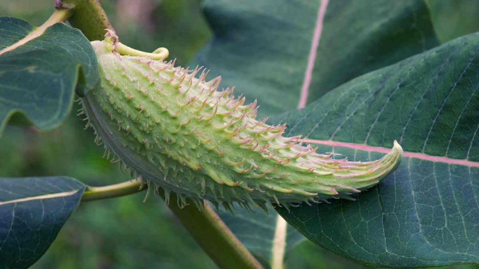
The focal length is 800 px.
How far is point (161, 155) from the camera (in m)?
0.234
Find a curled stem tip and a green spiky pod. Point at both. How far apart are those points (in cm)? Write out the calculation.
Curled stem tip: pixel (131, 50), depth ≈ 24.4 cm
Green spiky pod: pixel (211, 138), depth ≈ 23.4 cm
Difference in the image plane ≈ 3.7 cm
Depth difference = 24.4 − 23.4 = 1.0 cm
Straight-line distance = √(difference in the image plane² + depth difference²) = √(3.7² + 1.0²) = 3.8 cm
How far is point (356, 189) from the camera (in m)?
0.245
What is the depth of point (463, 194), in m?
0.250
